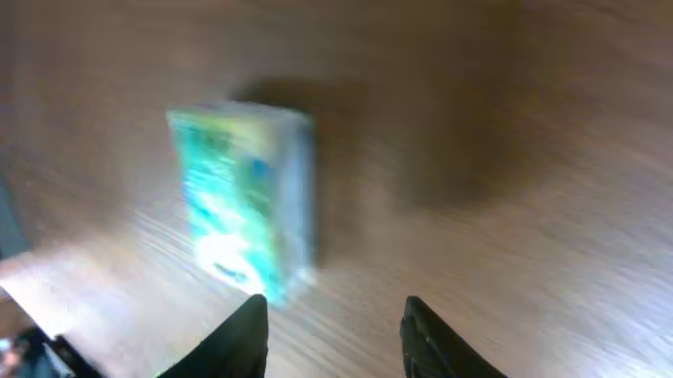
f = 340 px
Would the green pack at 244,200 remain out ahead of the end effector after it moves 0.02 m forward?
Yes

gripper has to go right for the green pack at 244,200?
No

